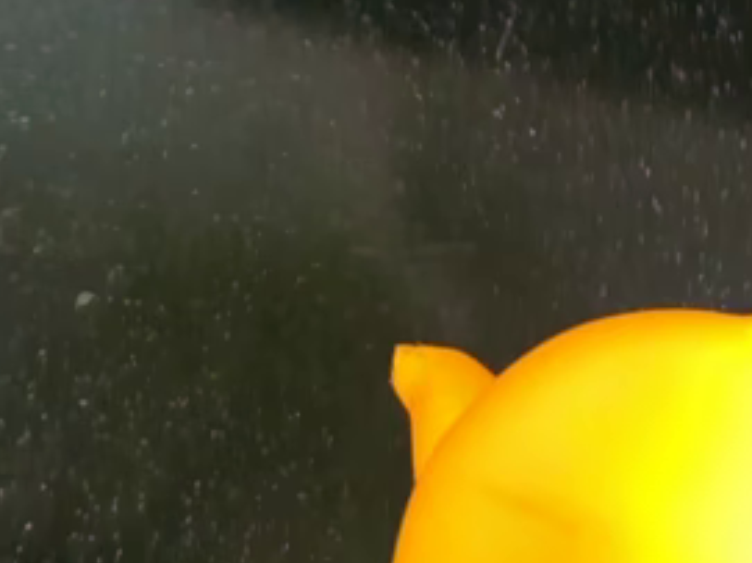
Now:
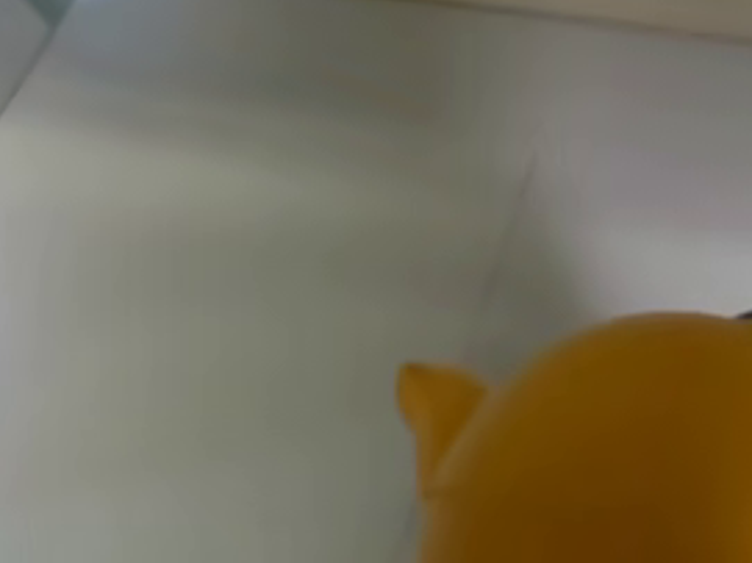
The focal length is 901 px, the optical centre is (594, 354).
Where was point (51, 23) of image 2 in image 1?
out of view
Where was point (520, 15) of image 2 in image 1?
out of view
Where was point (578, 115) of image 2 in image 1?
out of view
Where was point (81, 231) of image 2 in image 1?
out of view
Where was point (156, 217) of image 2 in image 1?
out of view
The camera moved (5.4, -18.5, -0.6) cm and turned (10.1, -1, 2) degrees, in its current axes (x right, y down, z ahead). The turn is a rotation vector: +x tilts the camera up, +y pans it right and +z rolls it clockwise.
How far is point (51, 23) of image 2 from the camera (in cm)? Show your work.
Match in image 1: out of view, so can't triangulate
Estimated depth: about 26.1 cm
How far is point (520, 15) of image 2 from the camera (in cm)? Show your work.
Match in image 1: out of view, so can't triangulate
Estimated depth: about 25.3 cm
